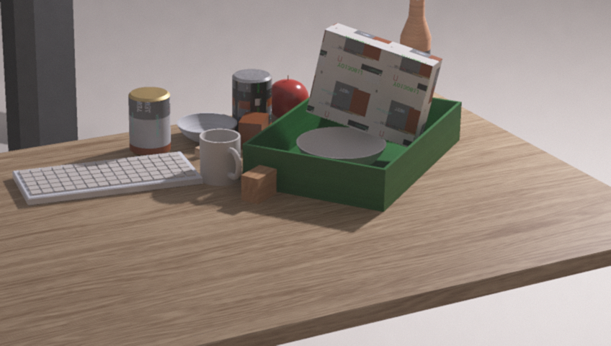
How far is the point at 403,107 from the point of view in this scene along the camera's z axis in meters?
2.783

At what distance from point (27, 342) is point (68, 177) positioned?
1.842 ft

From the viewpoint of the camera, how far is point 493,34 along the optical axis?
20.387 feet

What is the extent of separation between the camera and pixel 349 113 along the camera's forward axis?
2.827 meters

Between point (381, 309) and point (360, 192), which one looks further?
point (360, 192)

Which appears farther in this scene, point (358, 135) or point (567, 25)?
point (567, 25)

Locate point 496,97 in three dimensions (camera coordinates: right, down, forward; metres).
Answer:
(0.658, -0.260, 5.515)

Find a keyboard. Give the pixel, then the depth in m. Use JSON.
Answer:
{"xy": [105, 178], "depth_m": 2.712}

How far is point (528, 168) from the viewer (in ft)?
9.284

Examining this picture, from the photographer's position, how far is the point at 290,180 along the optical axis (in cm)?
268.8

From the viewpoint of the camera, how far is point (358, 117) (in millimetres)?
2822

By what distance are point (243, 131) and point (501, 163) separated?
464 mm

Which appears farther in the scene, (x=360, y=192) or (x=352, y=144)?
(x=352, y=144)

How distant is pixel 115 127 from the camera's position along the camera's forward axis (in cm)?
516.5

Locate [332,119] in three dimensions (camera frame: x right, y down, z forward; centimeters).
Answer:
(4.8, -9.6, 284.3)

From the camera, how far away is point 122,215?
8.529ft

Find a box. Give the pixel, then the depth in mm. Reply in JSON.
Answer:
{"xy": [373, 84], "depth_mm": 2793}

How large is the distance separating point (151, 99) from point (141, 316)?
633 millimetres

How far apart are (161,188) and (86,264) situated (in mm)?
316
